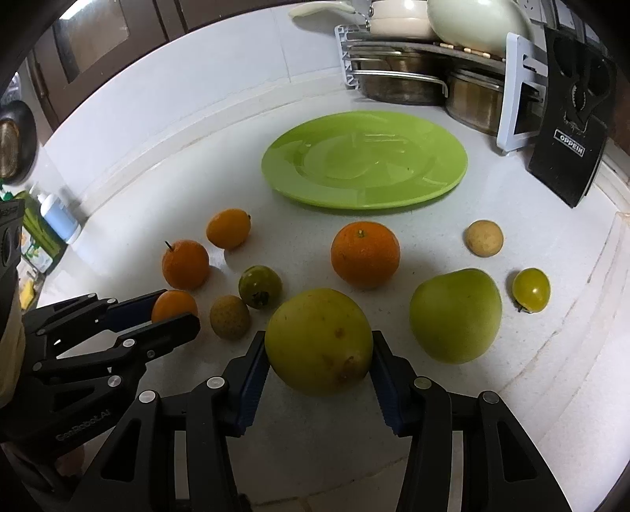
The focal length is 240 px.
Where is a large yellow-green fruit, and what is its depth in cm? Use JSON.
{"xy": [318, 336], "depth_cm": 8.9}
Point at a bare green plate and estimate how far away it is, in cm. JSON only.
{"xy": [359, 158], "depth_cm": 23.7}
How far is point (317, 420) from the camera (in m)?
0.112
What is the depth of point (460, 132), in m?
0.264
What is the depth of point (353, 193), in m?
0.189
